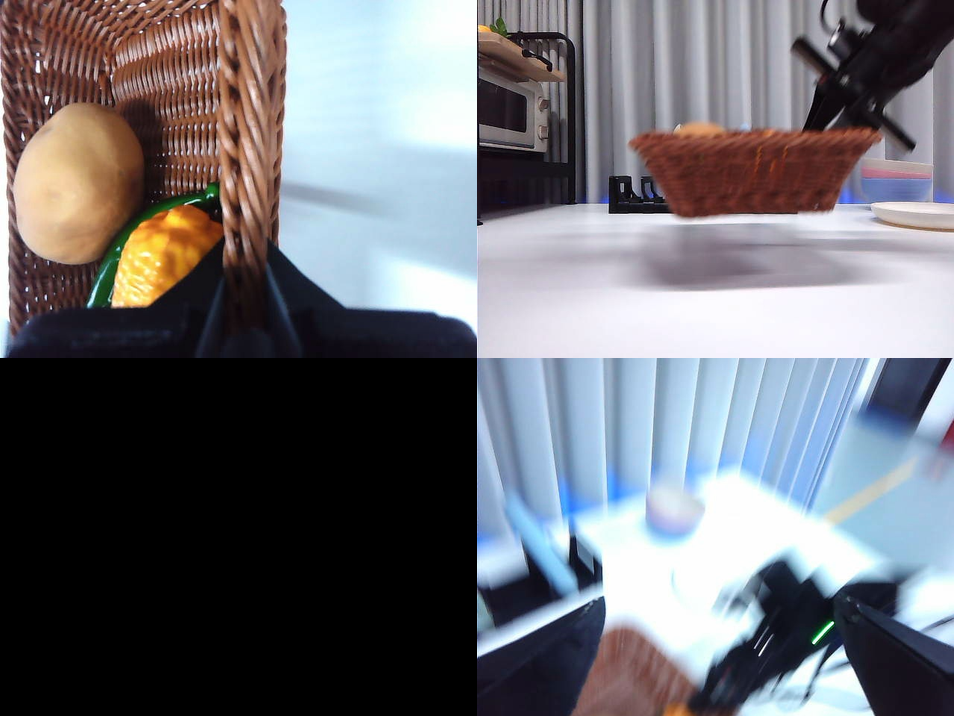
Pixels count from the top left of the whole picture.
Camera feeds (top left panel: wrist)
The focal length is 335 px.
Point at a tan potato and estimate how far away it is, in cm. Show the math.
Pixel: (78, 183)
Endpoints: (27, 246), (126, 121)
Size in the image = sqrt((126 - 27)**2 + (246 - 121)**2) = 159 px
Actual size ~ 8.3 cm
Depth = focal length * actual size / size in the image = 335 * 8.3 / 159 = 17.5 cm
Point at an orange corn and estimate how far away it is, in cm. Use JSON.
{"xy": [163, 257], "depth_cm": 13.8}
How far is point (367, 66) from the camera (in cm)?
22.9
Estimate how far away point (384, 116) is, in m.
0.218
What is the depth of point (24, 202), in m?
0.168
